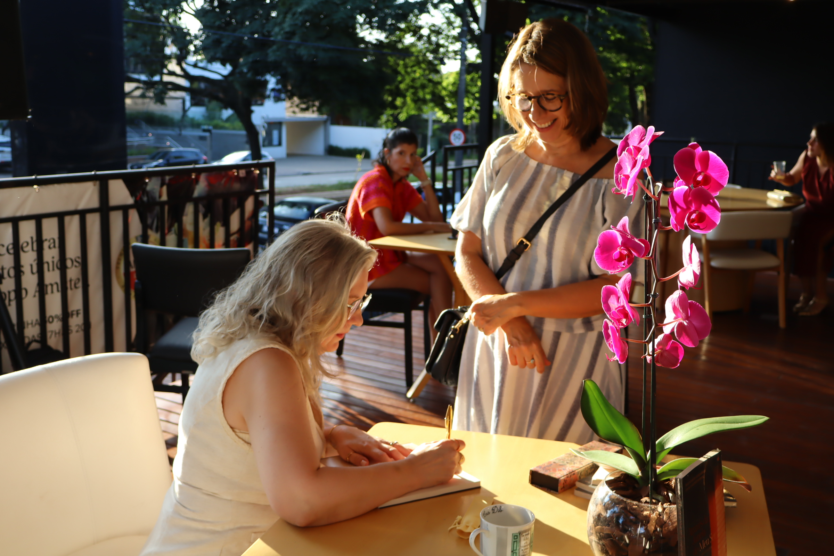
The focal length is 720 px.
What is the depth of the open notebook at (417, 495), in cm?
127.1
